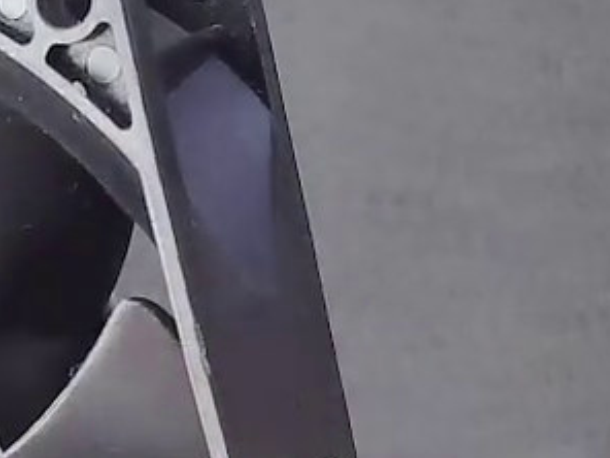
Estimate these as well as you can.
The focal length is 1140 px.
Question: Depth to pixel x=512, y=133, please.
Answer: Looks like 0.292 m.

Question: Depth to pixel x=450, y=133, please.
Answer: Looks like 0.296 m.

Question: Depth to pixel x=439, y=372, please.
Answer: Looks like 0.287 m.

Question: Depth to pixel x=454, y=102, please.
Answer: Looks like 0.297 m.

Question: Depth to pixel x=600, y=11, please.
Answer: Looks like 0.291 m.

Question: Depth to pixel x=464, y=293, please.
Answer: Looks like 0.288 m.

